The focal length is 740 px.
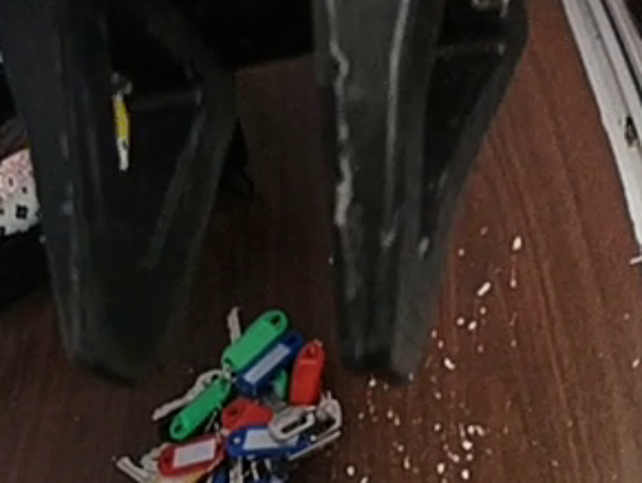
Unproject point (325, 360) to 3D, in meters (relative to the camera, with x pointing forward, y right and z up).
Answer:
(0.417, 0.003, -0.067)

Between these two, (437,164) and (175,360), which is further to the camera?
(175,360)

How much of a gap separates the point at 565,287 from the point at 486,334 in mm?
49

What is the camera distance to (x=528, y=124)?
454mm

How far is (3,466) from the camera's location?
474mm

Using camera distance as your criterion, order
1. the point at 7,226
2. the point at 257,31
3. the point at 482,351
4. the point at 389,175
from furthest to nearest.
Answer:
the point at 7,226, the point at 482,351, the point at 257,31, the point at 389,175

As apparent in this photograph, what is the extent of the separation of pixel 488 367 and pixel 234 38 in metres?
0.27

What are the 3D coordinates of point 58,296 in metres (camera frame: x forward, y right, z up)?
(0.091, -0.034, -0.007)

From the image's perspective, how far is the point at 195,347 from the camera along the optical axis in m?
0.47

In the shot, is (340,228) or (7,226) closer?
(340,228)

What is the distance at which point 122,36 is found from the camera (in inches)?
4.57

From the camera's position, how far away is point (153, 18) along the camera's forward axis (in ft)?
0.39

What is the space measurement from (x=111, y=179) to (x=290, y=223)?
396 mm

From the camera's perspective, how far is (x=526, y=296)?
15.28 inches

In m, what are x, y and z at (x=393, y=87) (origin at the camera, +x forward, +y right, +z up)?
(0.079, 0.008, 0.017)

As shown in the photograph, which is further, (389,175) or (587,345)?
(587,345)

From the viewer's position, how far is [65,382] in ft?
1.63

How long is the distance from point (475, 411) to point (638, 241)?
0.13 meters

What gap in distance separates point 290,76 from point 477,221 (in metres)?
0.23

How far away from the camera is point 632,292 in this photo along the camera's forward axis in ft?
1.19

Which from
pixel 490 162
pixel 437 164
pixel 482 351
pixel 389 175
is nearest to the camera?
pixel 389 175

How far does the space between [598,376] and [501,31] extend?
0.27 m

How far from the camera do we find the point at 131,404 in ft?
1.51
